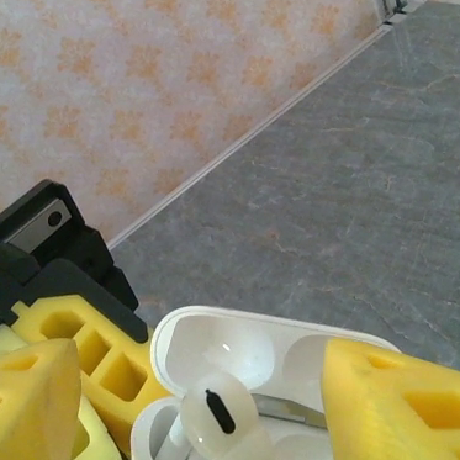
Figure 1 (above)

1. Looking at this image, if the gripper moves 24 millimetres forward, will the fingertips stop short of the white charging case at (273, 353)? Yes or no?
no
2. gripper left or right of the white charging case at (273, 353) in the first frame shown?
left
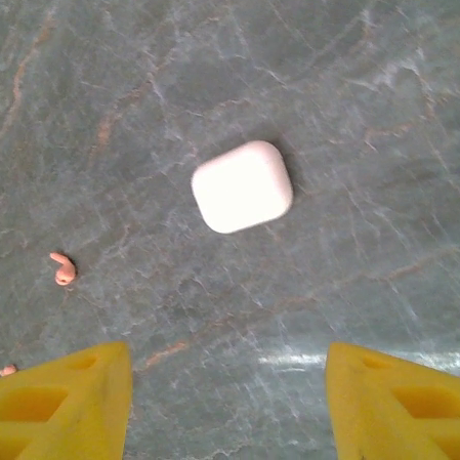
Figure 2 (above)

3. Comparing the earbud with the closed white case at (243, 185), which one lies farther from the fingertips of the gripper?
earbud
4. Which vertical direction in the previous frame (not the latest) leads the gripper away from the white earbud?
up
